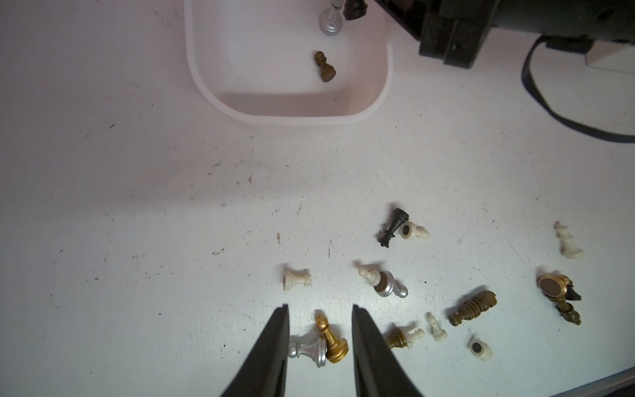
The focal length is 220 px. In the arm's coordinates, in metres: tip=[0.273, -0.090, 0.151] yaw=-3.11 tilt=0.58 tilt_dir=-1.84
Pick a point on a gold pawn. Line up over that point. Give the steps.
Gold pawn: pixel (331, 338)
Spot straight below the gripper: (293, 257)
Offset right in the image ≈ 0.040 m
Offset up in the image ≈ -0.075 m
Image right, in the arm's axes = (cos(yaw), sin(yaw)) = (cos(-3.11), sin(-3.11)) = (-1.000, -0.032)
Image up, in the arm's axes = (-sin(yaw), cos(yaw)) = (0.032, -1.000)
Move = offset right · image right + offset up · image up = 0.040 · (-1.000, -0.032) + (-0.075) · (0.032, -1.000) = (-0.042, 0.074) m
Target = tip + move = (0.273, -0.090) + (-0.042, 0.074) = (0.231, -0.016) m
Distance to move = √((-0.042)² + 0.074²) = 0.085 m
Lined up already (within 0.02 m)? 0.085 ≥ 0.02, so no
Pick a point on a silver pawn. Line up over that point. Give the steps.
Silver pawn: pixel (307, 349)
Spot straight below the gripper: (293, 257)
Offset right in the image ≈ 0.015 m
Offset up in the image ≈ -0.085 m
Image right, in the arm's axes = (cos(yaw), sin(yaw)) = (cos(-3.11), sin(-3.11)) = (-1.000, -0.032)
Image up, in the arm's axes = (-sin(yaw), cos(yaw)) = (0.032, -1.000)
Move = offset right · image right + offset up · image up = 0.015 · (-1.000, -0.032) + (-0.085) · (0.032, -1.000) = (-0.018, 0.085) m
Target = tip + move = (0.273, -0.090) + (-0.018, 0.085) = (0.255, -0.005) m
Distance to move = √((-0.018)² + 0.085²) = 0.087 m
Lined up already (within 0.02 m)? 0.087 ≥ 0.02, so no
